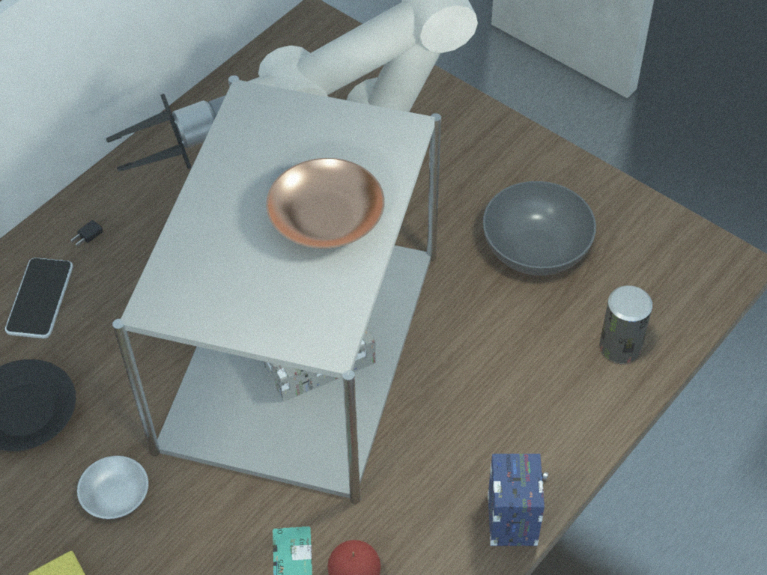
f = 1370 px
**Give an estimate of the distance between the bowl at <112, 487> and the charger at <88, 232>.**
0.48 metres.

**What's the depth of the phone at <39, 298> in this frame?**
2.21 metres.

**So which is further, the charger at <88, 232> or the spot at pixel <652, 81>?**
The spot at pixel <652, 81>.

**What distance is the spot at pixel <500, 510> from the camera at?**
1.86 metres.

**Is the bowl at <112, 487> nearer to the camera than the spot at pixel <246, 32>, or the other way round?**
The bowl at <112, 487>.

